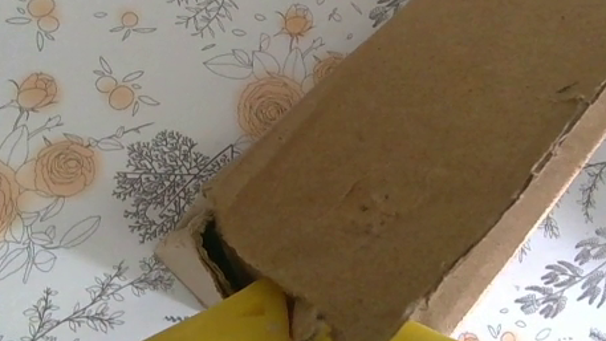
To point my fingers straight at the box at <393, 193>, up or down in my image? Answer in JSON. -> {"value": "up"}
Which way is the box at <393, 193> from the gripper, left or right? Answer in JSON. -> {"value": "right"}
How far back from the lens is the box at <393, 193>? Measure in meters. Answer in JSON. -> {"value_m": 0.077}
